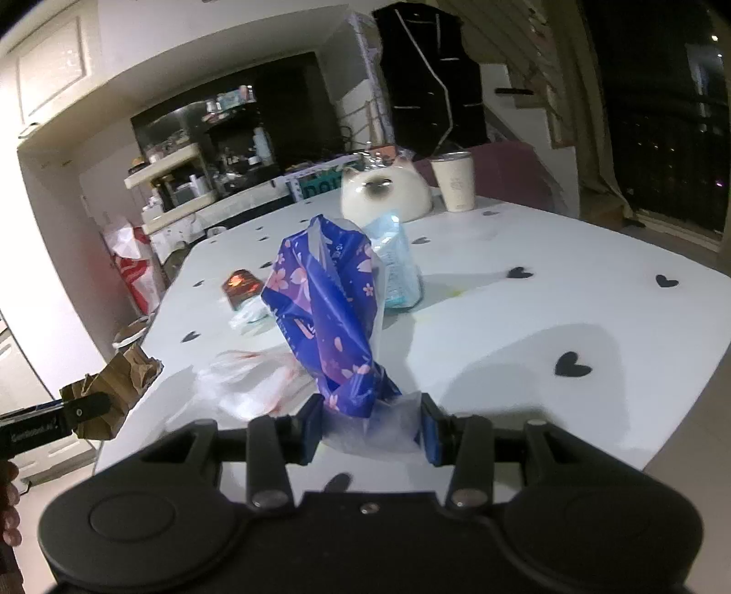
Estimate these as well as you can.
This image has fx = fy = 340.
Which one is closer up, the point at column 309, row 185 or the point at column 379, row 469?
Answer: point at column 379, row 469
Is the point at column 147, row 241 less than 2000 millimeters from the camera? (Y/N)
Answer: Y
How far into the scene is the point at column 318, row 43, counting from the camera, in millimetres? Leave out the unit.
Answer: 1224
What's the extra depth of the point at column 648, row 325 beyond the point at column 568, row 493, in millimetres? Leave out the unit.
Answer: 169
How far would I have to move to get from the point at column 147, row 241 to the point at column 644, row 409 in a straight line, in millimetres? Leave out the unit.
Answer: 1513
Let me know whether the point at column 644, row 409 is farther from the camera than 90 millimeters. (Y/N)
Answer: Y
